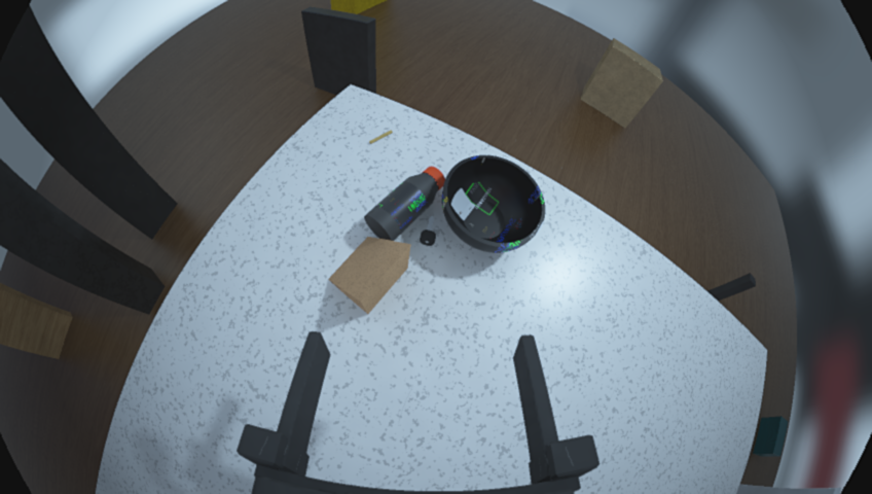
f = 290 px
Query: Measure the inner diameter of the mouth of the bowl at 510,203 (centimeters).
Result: 11 cm
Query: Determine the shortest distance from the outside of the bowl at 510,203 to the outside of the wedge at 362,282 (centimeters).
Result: 5 cm
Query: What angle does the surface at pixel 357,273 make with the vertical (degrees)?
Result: 41°
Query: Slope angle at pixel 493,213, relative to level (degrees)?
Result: 0°
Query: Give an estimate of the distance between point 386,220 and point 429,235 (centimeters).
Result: 6 cm
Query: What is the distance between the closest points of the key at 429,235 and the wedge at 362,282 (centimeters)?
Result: 3 cm
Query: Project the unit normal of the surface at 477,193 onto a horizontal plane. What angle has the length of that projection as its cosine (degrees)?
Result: 53°
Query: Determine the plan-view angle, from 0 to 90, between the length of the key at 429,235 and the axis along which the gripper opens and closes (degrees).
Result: 80°
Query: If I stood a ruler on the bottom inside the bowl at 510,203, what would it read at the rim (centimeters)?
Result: 5 cm
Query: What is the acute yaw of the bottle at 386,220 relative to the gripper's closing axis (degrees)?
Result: 50°
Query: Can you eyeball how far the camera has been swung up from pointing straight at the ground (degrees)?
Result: 24°
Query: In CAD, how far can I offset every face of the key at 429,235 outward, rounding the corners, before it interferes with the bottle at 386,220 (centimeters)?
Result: 1 cm
